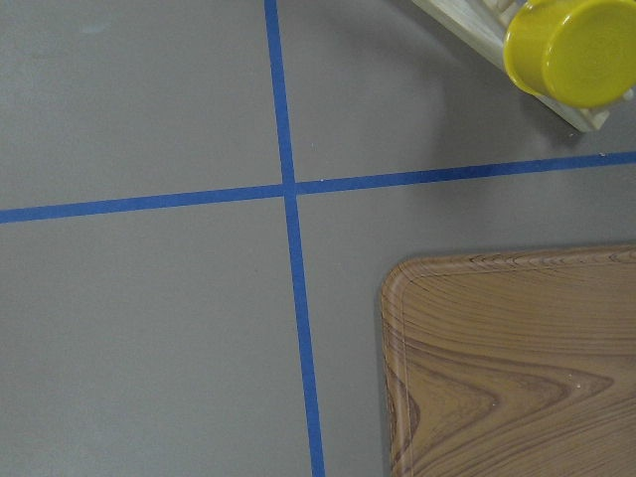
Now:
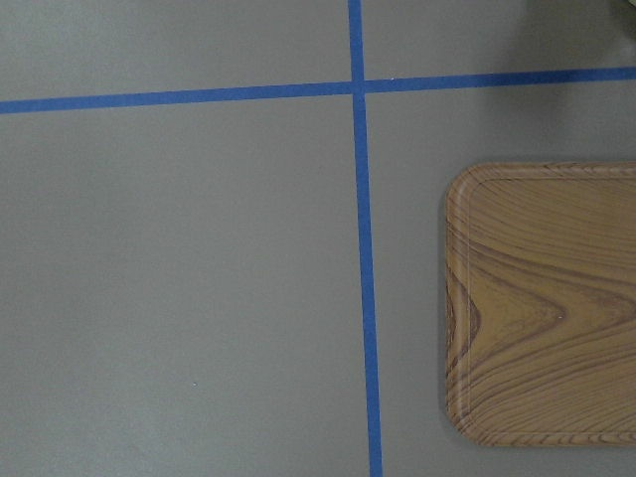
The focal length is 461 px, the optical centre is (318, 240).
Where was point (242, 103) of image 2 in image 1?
[174, 210]
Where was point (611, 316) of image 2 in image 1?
[541, 399]
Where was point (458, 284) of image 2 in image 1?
[396, 380]
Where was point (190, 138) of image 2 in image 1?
[121, 248]
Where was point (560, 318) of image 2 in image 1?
[494, 405]
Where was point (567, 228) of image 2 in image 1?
[495, 318]
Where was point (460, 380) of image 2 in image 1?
[404, 473]
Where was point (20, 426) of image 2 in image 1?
out of view
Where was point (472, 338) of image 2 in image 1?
[413, 431]
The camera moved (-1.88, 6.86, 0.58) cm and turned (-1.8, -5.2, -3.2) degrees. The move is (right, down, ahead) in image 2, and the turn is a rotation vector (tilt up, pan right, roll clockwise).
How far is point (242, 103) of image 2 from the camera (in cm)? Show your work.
Match in image 1: (174, 210)
Lens distortion: small
Corrected for the turn = (174, 210) rotated by (1.8, 5.2, 3.2) degrees = (221, 190)
Shift in y = 190 - 103 = 87 px
Pixels from centre = 190 - 240 = -50 px
Depth = (focal length * move down - pixels from centre * move ahead) / shift = (461 * 6.86 - (-50) * 0.58) / 87 = (3162.46 - (-29)) / 87 = 3191.46 / 87 = 36.7 cm
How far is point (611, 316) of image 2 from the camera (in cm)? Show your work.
Match in image 1: (541, 399)
Lens distortion: small
Corrected for the turn = (541, 399) rotated by (1.8, 5.2, 3.2) degrees = (583, 404)
Shift in y = 404 - 316 = 88 px
Pixels from centre = 404 - 240 = 164 px
Depth = (focal length * move down - pixels from centre * move ahead) / shift = (461 * 6.86 - 164 * 0.58) / 88 = (3162.46 - 95.12) / 88 = 3067.34 / 88 = 34.9 cm
